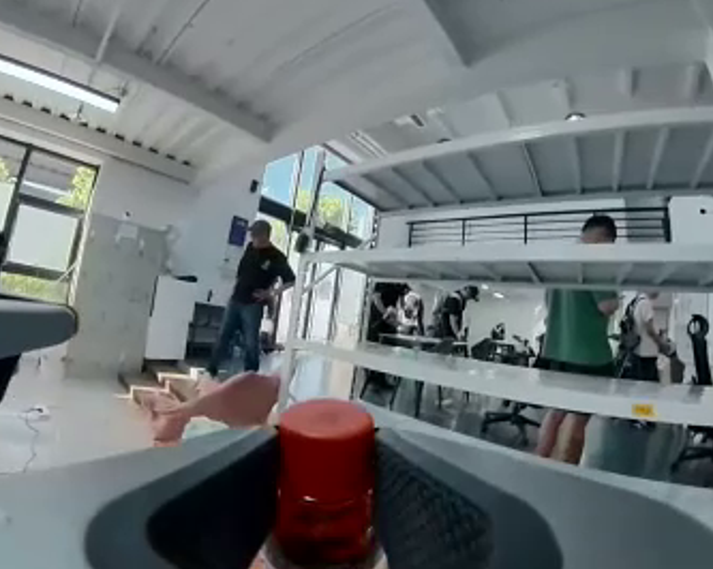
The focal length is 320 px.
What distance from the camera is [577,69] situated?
51.32 inches

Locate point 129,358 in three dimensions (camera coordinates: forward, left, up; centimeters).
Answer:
(304.0, 248.5, -84.2)

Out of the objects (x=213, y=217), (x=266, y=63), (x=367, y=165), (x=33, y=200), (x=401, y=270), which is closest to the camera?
(x=367, y=165)

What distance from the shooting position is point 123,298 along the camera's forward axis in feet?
9.744

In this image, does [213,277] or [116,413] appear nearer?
[116,413]

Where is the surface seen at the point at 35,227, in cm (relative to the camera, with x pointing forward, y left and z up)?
(264.7, 364.1, 62.4)

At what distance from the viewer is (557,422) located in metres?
1.587

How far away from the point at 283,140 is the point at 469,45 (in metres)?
1.673

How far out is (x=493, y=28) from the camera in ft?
4.720

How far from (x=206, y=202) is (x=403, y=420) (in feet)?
12.696

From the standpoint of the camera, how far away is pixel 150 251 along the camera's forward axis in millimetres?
3186

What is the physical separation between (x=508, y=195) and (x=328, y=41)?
1.430 metres

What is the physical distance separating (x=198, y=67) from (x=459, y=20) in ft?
5.990

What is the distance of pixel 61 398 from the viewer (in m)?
2.016

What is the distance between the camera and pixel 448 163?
1.263 m

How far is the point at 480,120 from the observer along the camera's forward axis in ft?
18.037

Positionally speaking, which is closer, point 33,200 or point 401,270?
point 401,270

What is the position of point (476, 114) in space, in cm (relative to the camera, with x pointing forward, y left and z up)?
(534.8, -223.3, 308.0)

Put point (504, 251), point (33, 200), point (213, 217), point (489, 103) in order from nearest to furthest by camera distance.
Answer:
point (504, 251)
point (33, 200)
point (213, 217)
point (489, 103)

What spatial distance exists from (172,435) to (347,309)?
5345 mm

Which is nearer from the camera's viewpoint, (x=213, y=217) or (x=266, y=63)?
(x=266, y=63)

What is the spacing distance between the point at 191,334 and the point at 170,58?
3208 millimetres

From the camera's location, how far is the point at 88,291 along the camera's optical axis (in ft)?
8.806
